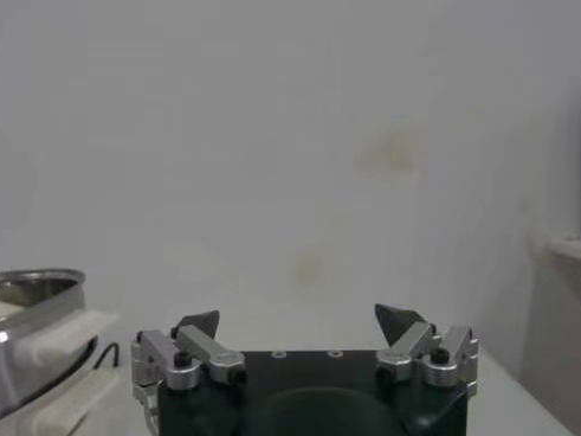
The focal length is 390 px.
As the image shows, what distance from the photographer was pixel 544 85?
25.76 inches

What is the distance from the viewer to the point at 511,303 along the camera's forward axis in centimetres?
68.5

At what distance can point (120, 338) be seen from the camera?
0.677 m

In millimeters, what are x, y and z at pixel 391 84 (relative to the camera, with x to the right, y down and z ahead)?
(164, -218, 647)

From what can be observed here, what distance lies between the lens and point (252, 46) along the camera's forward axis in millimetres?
637

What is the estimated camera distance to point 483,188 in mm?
666

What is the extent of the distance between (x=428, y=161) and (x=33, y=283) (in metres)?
0.610

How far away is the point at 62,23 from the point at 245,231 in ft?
1.489

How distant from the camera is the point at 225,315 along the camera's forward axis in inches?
26.65

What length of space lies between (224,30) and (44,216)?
1.436 feet

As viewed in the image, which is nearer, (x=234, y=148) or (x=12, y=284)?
(x=12, y=284)

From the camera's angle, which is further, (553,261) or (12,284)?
(553,261)

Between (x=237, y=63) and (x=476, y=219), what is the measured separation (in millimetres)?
478

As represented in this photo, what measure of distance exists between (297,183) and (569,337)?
552 mm

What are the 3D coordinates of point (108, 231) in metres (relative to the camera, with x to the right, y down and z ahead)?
(-0.314, 0.024, 0.660)

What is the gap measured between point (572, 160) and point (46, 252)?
35.96 inches

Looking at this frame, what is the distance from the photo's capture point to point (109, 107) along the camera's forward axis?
64.0cm

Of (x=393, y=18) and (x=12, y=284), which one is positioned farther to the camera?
(x=393, y=18)

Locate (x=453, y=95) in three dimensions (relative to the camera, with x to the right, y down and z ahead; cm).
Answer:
(26.9, -20.1, 65.1)

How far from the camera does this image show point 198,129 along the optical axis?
64.6 centimetres

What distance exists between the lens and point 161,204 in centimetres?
65.6
